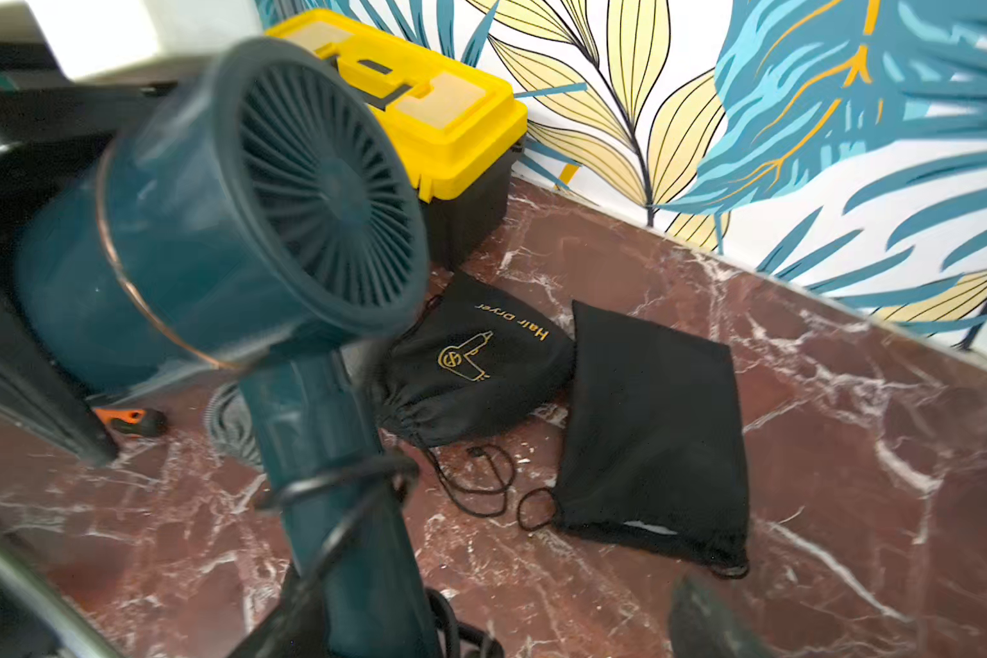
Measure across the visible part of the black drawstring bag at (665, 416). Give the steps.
Physical size ≈ 24.6 cm
Edge pixels: (630, 545), (689, 335)
Apparent size = √((689 − 630)² + (545 − 335)²) = 218 px
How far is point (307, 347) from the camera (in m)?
0.109
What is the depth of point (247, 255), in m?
0.087
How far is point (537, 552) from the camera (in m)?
0.419
